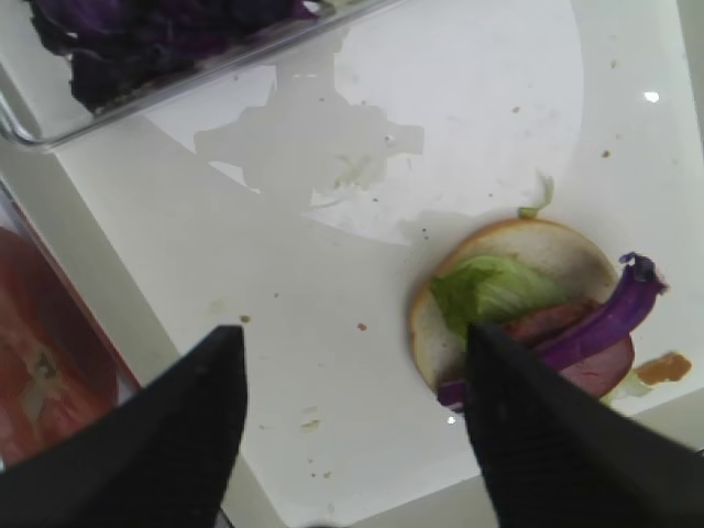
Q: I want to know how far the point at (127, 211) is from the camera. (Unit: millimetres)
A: 206 mm
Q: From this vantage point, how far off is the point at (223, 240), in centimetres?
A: 21.4 cm
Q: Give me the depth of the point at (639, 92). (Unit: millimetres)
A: 208 mm
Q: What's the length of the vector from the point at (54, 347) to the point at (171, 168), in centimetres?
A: 7.2 cm
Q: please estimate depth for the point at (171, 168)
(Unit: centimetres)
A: 20.2 cm
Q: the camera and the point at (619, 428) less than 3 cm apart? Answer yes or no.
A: No
